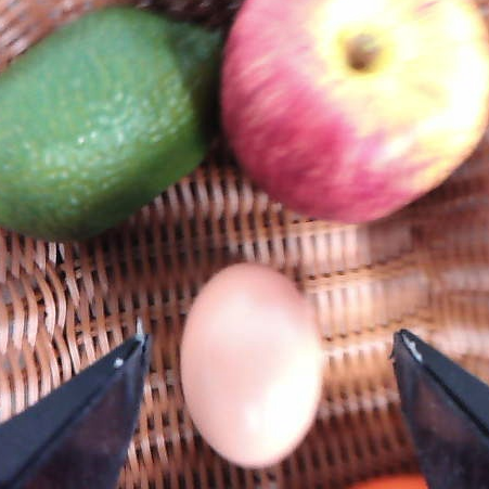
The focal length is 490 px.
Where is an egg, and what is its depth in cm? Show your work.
Location: (252, 347)
Edges: (251, 264), (251, 466)
Size in pixels = 466 - 264 = 202 px
Actual size ≈ 5.9 cm
Distance = focal length × actual size / size in pixels = 490 × 5.9 / 202 = 14.3 cm
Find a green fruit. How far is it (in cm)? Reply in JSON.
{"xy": [97, 119], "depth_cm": 12.3}
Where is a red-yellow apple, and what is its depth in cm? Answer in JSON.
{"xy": [360, 74], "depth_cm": 10.9}
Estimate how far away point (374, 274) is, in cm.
17.7
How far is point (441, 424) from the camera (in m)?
0.10
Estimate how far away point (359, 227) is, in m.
0.18
